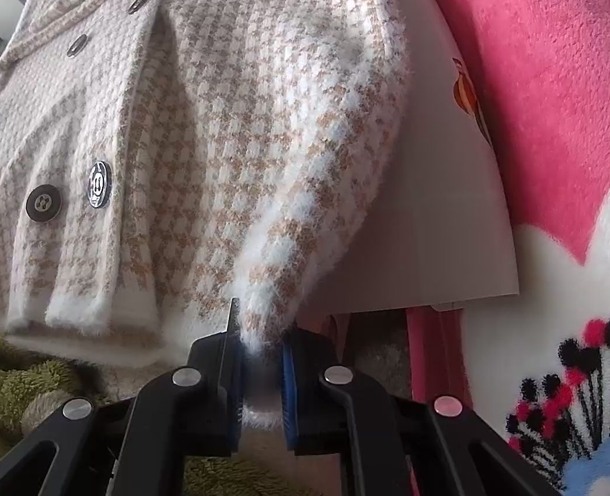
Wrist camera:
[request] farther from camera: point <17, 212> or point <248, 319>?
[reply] point <17, 212>
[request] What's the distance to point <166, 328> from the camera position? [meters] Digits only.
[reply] 0.165
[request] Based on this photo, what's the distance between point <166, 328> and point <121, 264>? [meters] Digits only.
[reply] 0.040
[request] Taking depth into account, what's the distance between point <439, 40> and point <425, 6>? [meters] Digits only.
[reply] 0.033
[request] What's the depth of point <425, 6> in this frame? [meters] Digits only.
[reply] 0.165
